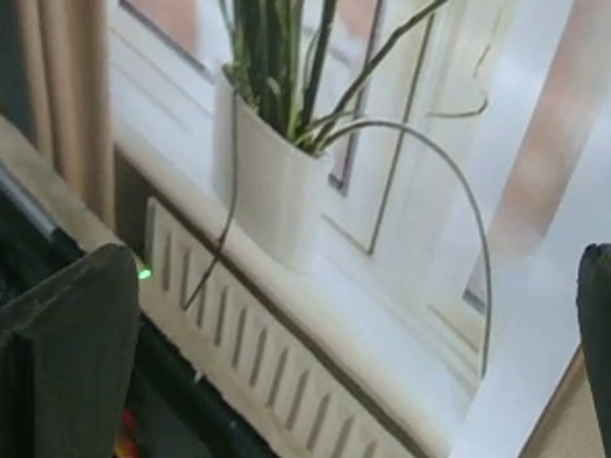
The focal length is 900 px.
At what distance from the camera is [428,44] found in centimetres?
18.2

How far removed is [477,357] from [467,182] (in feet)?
0.156

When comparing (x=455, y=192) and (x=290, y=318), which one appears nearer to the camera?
(x=455, y=192)

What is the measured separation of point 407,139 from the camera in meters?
0.200

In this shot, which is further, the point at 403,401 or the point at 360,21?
the point at 403,401

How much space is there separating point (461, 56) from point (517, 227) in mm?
38

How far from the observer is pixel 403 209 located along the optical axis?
0.212m

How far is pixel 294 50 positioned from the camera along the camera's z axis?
21.7cm

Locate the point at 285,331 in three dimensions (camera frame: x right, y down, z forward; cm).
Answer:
(-0.5, 3.1, 28.4)

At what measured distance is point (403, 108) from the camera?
19.6cm

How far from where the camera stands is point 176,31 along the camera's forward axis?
0.839 feet

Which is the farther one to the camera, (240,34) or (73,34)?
(73,34)

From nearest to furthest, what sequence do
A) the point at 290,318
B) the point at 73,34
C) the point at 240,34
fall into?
the point at 240,34
the point at 290,318
the point at 73,34

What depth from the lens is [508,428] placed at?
0.218m

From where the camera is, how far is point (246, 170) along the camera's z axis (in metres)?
0.259

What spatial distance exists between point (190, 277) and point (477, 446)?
0.419 ft

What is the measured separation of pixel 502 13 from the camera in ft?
0.539

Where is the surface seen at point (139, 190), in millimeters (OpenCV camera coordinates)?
(-58, -14, 320)

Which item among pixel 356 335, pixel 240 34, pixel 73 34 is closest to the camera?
pixel 240 34

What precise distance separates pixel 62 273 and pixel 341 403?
16.0 cm

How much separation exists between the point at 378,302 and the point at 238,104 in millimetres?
66

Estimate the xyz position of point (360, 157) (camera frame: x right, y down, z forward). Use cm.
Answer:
(1.4, -1.7, 21.6)

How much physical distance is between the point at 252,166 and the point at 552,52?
0.375ft
